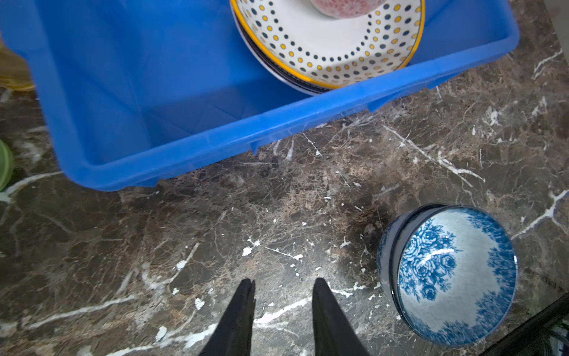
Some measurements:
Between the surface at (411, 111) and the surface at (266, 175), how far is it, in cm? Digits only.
21.5
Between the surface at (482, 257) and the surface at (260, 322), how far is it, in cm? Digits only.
23.0
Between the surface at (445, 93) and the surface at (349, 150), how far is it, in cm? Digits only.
17.6
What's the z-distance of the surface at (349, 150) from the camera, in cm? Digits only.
24.6
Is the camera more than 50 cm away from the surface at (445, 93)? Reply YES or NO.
NO
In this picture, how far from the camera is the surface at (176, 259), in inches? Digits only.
7.7
